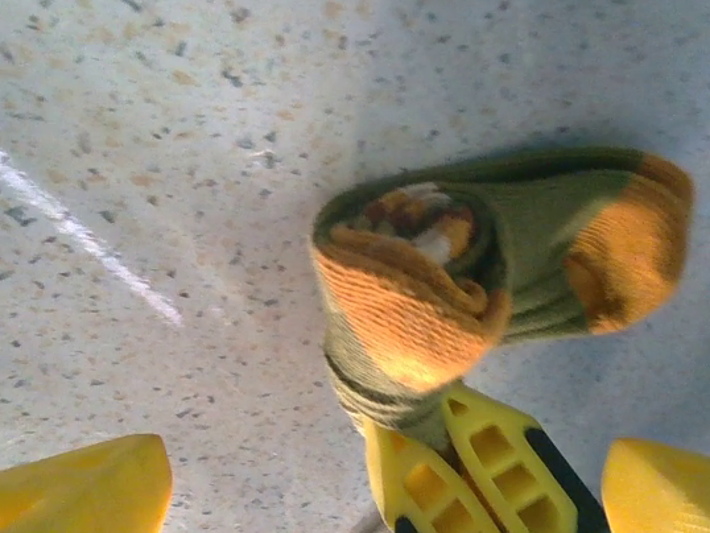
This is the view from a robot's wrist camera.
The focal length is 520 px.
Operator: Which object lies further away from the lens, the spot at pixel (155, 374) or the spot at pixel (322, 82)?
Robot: the spot at pixel (155, 374)
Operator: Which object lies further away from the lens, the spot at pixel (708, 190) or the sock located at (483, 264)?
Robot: the spot at pixel (708, 190)
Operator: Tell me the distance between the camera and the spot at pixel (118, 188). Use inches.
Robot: Approximately 4.7 inches.
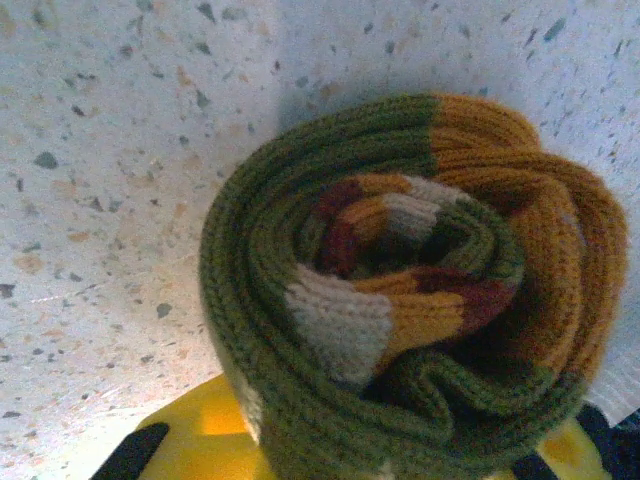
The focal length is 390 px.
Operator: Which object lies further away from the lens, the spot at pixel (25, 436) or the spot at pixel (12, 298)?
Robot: the spot at pixel (25, 436)
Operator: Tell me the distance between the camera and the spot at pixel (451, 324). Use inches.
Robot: Approximately 2.4 inches.
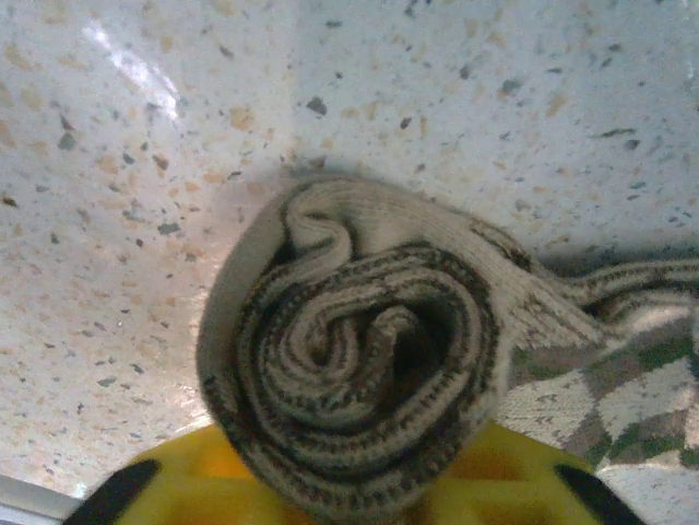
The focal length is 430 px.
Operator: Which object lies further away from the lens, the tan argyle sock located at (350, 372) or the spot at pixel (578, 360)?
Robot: the spot at pixel (578, 360)
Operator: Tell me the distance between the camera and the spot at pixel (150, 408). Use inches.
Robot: Approximately 4.5 inches.
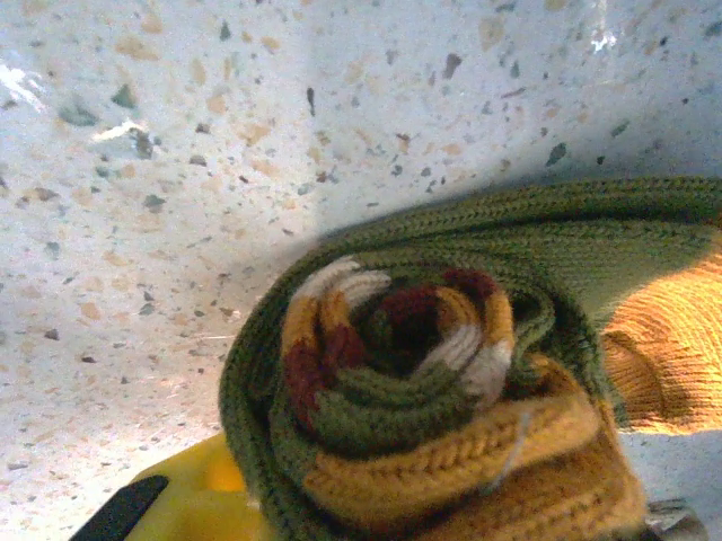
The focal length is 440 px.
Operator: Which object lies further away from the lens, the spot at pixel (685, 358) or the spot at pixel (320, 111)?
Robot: the spot at pixel (685, 358)
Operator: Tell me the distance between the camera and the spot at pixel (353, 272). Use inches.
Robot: Approximately 2.9 inches.
